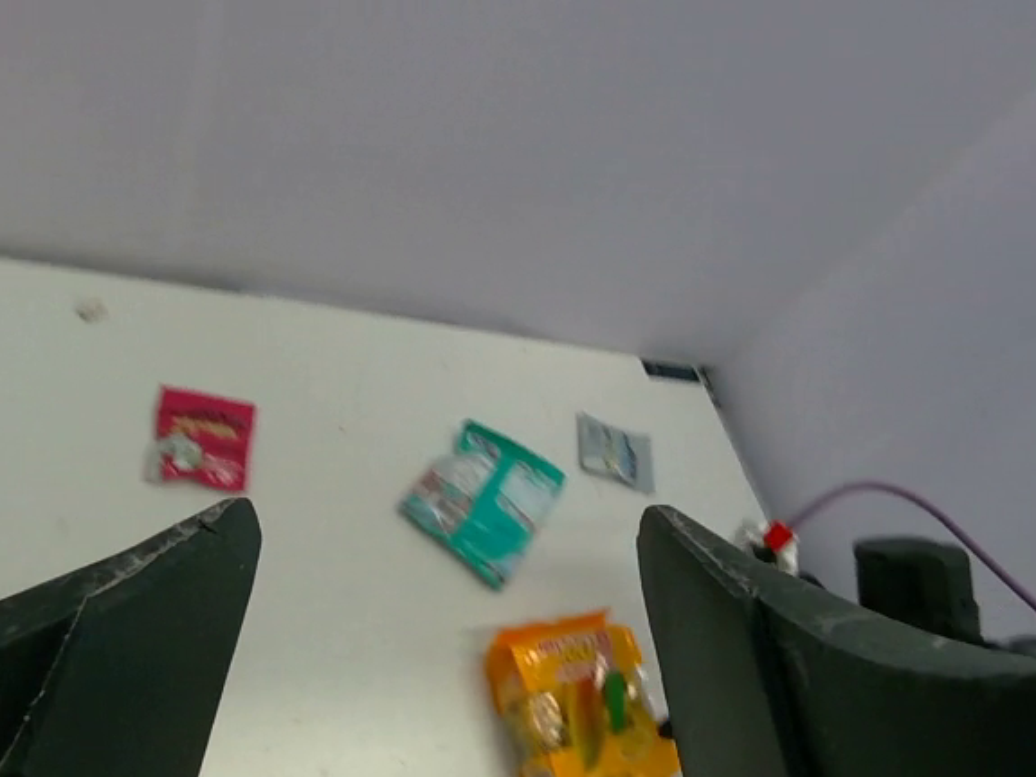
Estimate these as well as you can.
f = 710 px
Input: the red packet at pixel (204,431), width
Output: Somewhere near 0.083 m.
